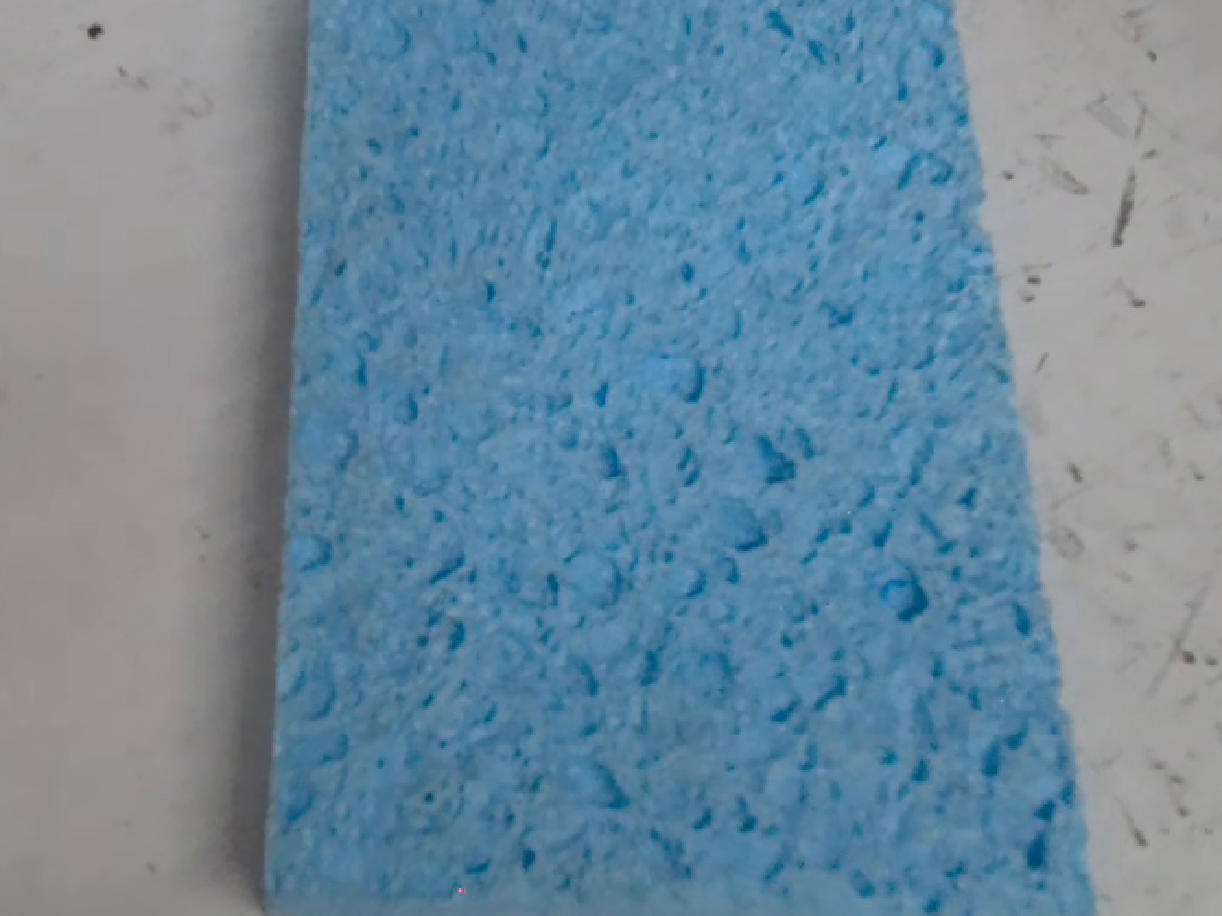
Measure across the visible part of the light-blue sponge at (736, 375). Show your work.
Real size ≈ 7.4 cm
Edge pixels: (295, 361), (1010, 384)
Size in the image = √((1010 - 295)² + (384 - 361)²) = 715 px
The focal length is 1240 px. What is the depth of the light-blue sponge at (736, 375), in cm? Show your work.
Depth = focal length · real size / size in the image = 1240 · 7.4 / 715 = 12.8 cm
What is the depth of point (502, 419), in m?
0.124
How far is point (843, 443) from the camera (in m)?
0.127
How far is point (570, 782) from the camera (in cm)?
11.3
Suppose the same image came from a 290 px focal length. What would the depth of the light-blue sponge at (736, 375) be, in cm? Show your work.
Depth = focal length · real size / size in the image = 290 · 7.4 / 715 = 3.0 cm
